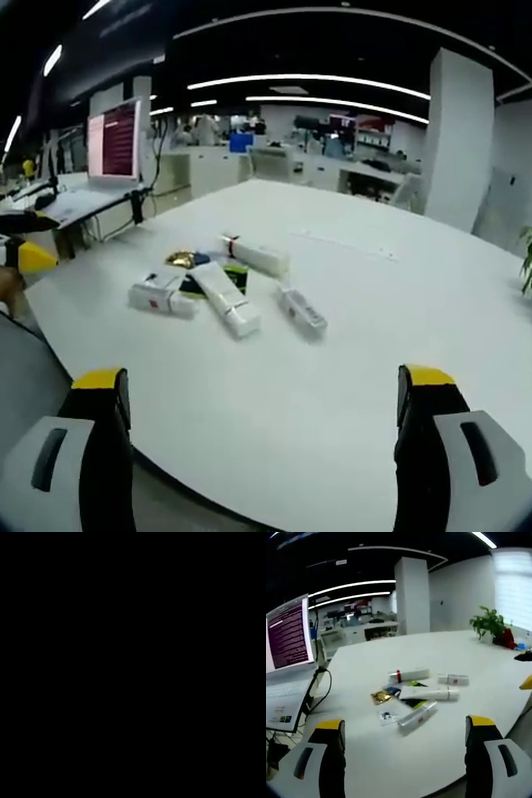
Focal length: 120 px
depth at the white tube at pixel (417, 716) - 269 mm
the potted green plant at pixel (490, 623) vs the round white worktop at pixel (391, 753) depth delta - 550 mm
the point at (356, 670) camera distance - 579 mm
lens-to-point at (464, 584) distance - 2149 mm
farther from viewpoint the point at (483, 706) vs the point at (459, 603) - the point at (459, 603)
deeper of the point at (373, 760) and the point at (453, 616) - the point at (453, 616)
